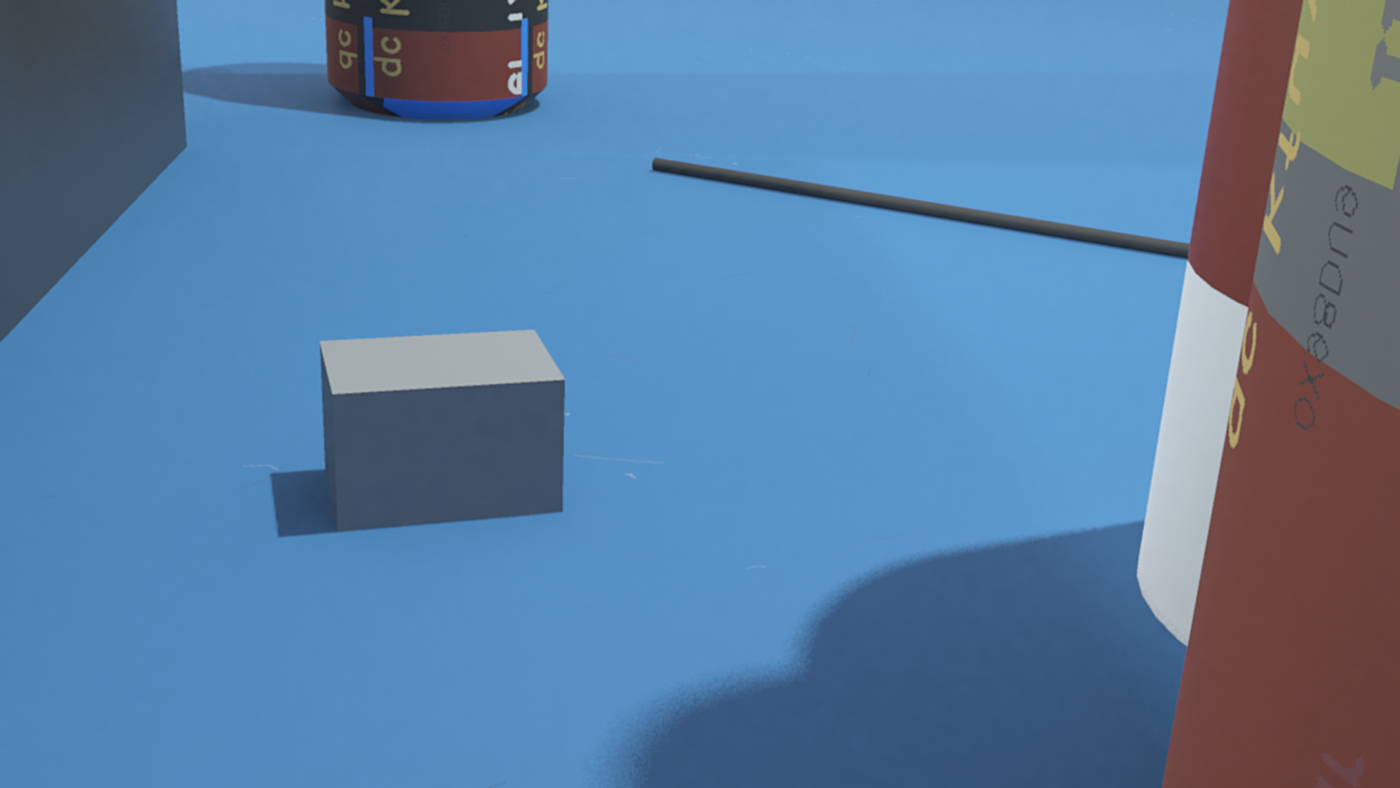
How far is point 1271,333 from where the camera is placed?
100 millimetres

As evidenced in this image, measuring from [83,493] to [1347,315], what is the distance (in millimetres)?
162

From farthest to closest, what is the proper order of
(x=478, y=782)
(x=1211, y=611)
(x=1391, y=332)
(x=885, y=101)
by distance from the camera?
(x=885, y=101) > (x=478, y=782) > (x=1211, y=611) > (x=1391, y=332)

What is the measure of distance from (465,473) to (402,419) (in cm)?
1.1

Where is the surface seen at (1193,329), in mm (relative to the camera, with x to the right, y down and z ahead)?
(54, -7, 175)

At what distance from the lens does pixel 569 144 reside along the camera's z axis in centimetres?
40.5

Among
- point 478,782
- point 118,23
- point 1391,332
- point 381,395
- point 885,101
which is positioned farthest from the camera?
point 885,101

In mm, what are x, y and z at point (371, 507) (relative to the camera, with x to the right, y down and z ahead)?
(-40, 14, 195)

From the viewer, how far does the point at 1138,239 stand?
33.3 cm

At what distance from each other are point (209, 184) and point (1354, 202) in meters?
0.301

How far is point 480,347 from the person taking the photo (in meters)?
0.206

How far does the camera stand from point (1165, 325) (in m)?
0.288

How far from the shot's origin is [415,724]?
0.157 metres

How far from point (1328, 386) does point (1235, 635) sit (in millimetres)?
20

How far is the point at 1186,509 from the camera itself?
177 mm

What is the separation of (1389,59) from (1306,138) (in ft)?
0.035

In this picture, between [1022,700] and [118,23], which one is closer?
[1022,700]

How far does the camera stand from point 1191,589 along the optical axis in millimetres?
177

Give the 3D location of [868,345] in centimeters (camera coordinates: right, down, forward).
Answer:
(2.9, -0.8, 27.0)

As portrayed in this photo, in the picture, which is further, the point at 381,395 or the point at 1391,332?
the point at 381,395

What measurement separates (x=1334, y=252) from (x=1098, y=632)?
0.097 meters

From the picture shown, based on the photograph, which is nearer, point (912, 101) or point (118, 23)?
point (118, 23)

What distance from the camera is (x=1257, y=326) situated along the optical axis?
10.4 cm
